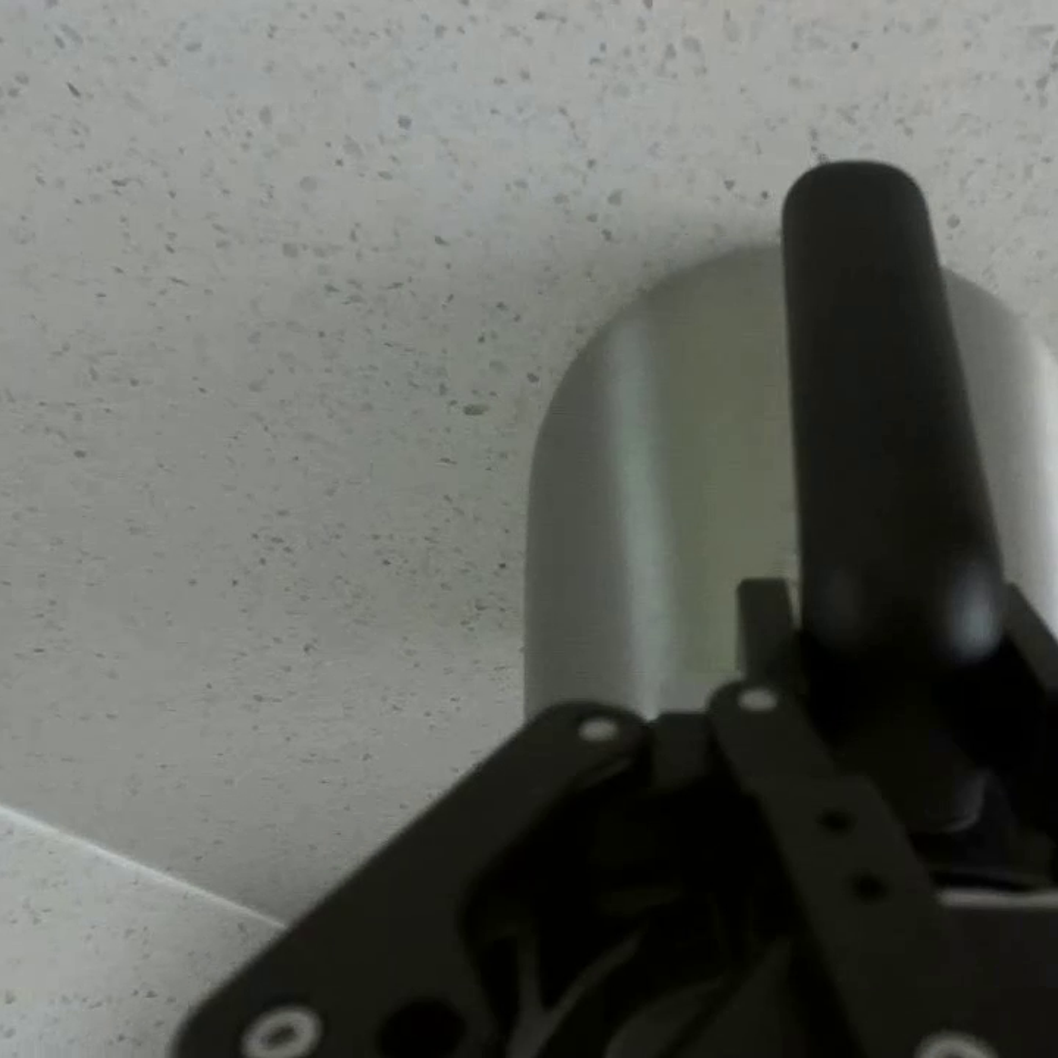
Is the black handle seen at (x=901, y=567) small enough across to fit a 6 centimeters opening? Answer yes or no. yes
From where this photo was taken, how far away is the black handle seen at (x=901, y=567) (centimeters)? Approximately 14.1 centimeters.
